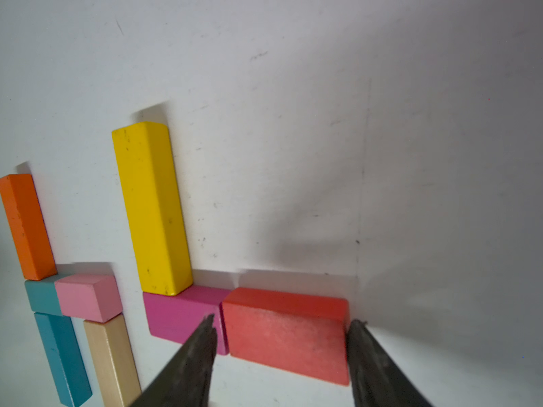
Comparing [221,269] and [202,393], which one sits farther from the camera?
[221,269]

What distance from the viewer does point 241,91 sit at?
107 mm

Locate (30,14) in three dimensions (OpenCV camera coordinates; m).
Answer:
(-0.180, -0.132, 0.172)

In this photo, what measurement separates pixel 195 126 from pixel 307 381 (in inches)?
5.45

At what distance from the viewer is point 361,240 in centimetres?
9.6

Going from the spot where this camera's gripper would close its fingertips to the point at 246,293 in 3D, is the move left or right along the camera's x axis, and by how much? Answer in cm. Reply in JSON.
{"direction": "left", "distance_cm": 1.9}

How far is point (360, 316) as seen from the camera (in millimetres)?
101

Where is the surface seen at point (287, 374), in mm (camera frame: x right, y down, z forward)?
(9, 87, 124)

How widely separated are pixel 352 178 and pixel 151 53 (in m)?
0.125

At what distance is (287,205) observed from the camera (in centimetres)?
10.8

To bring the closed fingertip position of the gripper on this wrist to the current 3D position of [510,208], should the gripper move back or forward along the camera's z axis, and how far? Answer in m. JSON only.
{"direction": "back", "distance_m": 0.019}

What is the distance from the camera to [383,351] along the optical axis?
0.250 feet

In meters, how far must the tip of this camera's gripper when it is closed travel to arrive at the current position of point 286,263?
0.030

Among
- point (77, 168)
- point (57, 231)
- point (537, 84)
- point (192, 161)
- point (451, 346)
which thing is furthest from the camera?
point (57, 231)

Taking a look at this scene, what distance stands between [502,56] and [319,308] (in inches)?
4.09

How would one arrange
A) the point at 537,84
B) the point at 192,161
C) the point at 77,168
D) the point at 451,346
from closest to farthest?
the point at 537,84 < the point at 451,346 < the point at 192,161 < the point at 77,168

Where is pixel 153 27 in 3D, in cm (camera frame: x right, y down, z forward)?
(-6.4, -8.8, 12.4)

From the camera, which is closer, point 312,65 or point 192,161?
point 312,65

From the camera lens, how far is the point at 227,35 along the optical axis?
106 millimetres

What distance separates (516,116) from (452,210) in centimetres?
3.2

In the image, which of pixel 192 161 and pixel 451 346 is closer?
pixel 451 346

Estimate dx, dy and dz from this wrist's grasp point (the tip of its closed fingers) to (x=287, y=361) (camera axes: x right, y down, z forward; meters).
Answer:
(0.001, 0.016, 0.008)

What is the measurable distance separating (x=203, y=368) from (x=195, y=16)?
0.479ft

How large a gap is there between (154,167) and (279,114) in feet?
0.235

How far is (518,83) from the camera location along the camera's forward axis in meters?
0.070

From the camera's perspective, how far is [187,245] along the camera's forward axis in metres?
0.141

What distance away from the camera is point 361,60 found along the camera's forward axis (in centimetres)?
8.6
